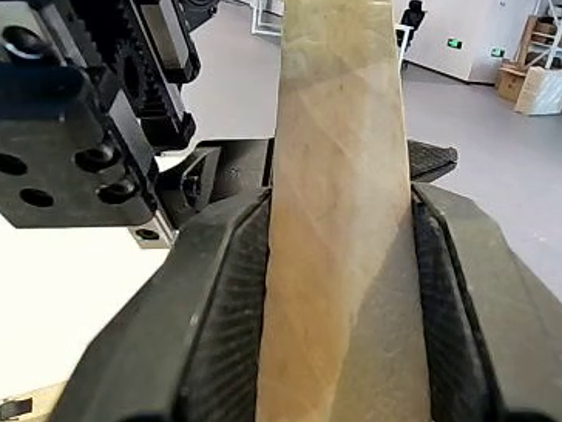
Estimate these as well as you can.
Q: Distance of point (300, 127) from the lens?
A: The camera sees point (300, 127) at a depth of 10.0 centimetres.
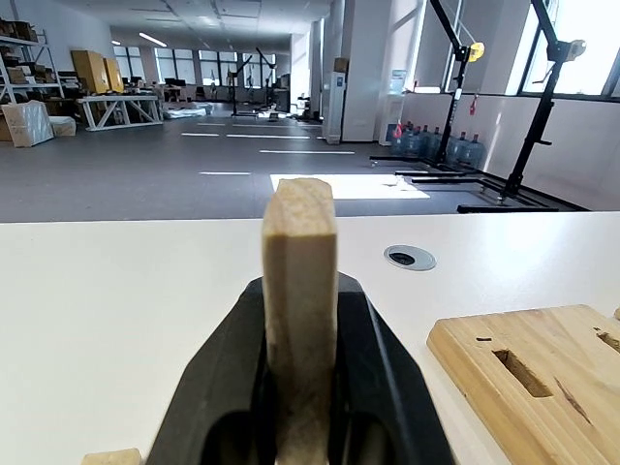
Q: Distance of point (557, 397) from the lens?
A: The camera sees point (557, 397) at a depth of 16.4 centimetres.
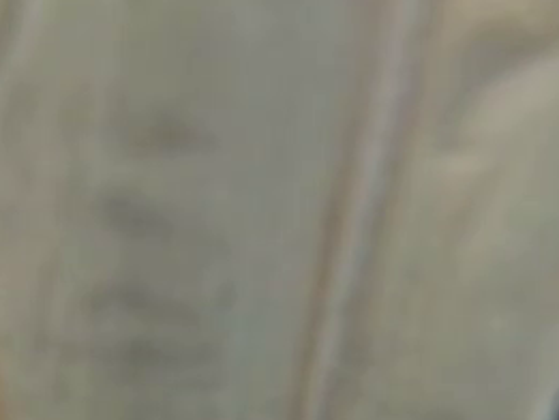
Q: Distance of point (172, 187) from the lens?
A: The camera sees point (172, 187) at a depth of 4.4 centimetres.
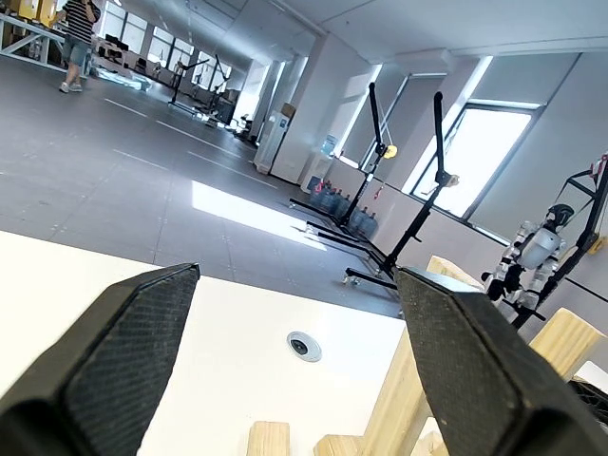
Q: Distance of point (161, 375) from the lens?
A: The camera sees point (161, 375) at a depth of 7.5 centimetres.
